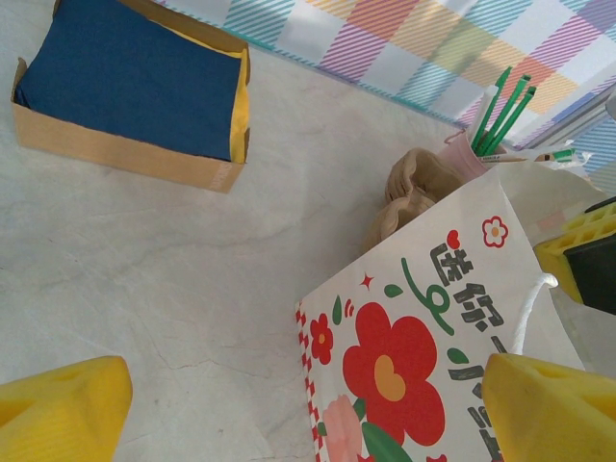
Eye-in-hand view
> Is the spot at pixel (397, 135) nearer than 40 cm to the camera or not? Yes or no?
no
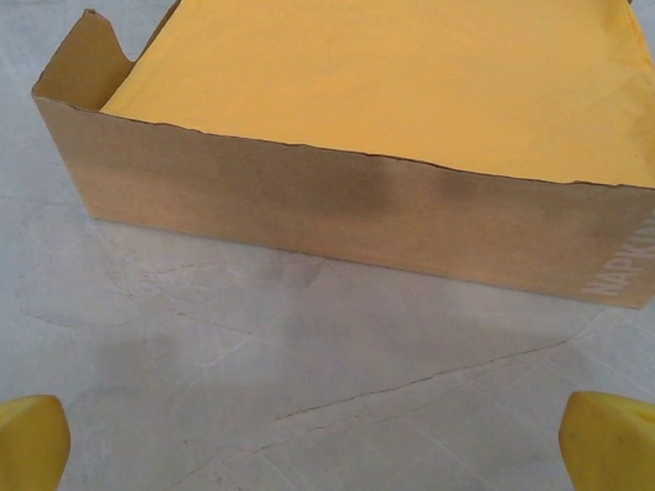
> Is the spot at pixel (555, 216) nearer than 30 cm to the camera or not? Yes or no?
yes
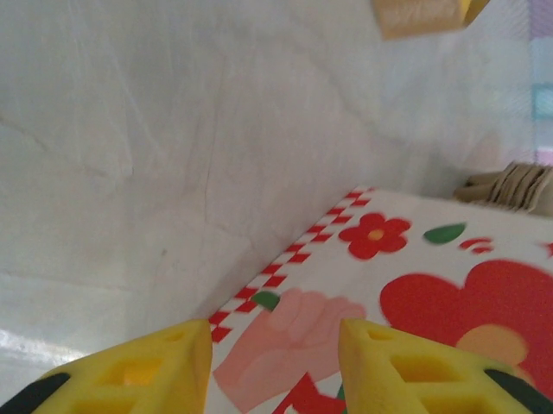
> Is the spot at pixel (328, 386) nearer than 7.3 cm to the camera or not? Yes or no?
no
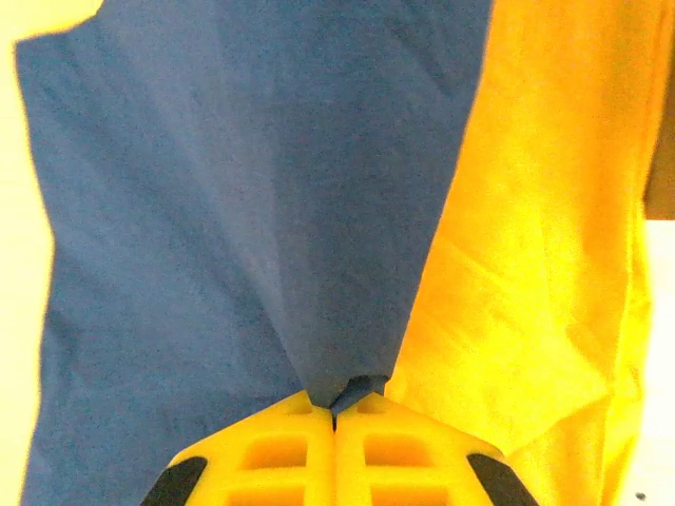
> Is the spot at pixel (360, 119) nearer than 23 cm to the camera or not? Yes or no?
yes
